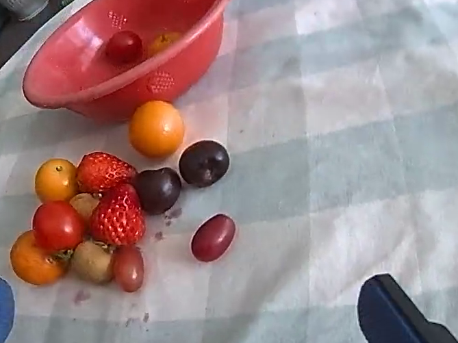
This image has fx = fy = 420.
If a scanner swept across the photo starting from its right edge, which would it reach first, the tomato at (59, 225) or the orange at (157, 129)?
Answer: The orange
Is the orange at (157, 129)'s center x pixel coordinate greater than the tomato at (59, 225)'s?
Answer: Yes
